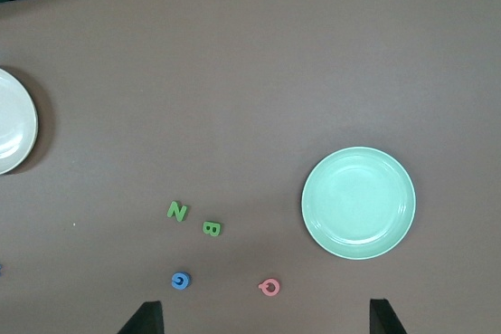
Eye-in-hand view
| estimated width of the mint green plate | 197 mm. |
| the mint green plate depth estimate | 630 mm. |
